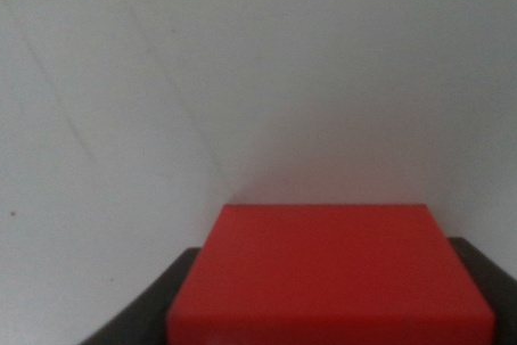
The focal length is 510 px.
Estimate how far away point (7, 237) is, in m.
0.132
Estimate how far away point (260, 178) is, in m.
0.126
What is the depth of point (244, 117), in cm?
12.2
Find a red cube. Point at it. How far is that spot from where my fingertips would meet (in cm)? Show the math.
Where the fingertips would meet: at (331, 279), depth: about 11.9 cm
Red cube: at (326, 281), depth: about 9.6 cm
Forward = object depth - fingertip depth = 9.6 - 11.9 = -2.3 cm
Right of the fingertips: about -0.2 cm
Down from the fingertips: about -0.5 cm
Total distance = sqrt(forward^2 + right^2 + down^2) = sqrt((-2.3)^2 + (-0.2)^2 + (-0.5)^2) = 2.4 cm
